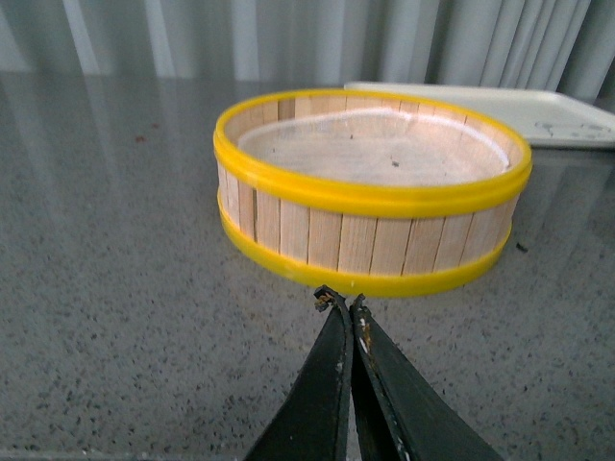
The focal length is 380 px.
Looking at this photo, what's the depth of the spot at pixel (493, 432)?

14.9 centimeters

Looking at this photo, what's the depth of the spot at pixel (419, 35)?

66.9 centimeters

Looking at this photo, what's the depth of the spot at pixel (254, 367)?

17.1 centimeters

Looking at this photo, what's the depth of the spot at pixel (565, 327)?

20.0 centimeters

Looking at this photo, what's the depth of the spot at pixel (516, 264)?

24.8 centimeters

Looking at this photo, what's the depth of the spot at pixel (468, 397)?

16.2 centimeters

